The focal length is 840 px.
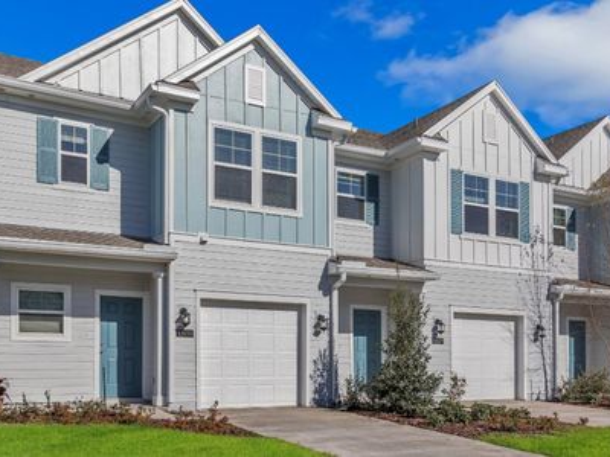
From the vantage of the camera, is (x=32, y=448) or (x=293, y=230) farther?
(x=293, y=230)

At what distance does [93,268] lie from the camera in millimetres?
13951

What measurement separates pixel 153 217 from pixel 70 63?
10.3 feet

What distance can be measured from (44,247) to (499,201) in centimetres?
1014

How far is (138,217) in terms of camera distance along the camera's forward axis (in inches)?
609

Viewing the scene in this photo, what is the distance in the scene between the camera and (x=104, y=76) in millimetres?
15489

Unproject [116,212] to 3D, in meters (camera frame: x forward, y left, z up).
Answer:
(15.20, 3.43, 0.29)

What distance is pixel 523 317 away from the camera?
18.8m

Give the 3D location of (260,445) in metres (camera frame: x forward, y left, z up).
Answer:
(10.44, 0.56, -2.72)

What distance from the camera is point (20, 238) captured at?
1288 cm

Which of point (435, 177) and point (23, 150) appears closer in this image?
point (23, 150)

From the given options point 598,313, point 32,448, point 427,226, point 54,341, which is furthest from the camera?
point 598,313

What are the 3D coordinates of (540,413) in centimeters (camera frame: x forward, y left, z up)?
(1566, -441, -347)

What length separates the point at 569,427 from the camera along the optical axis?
533 inches

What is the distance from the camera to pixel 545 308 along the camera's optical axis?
1915 cm

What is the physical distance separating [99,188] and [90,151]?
0.68m

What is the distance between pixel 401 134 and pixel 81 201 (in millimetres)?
7575

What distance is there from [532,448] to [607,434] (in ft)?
6.49

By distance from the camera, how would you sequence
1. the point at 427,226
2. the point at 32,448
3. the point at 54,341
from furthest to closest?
the point at 427,226, the point at 54,341, the point at 32,448

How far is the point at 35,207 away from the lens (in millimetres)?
14443

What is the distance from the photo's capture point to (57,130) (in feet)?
48.4

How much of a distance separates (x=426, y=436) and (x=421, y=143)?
688 centimetres

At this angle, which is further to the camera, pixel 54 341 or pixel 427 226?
pixel 427 226
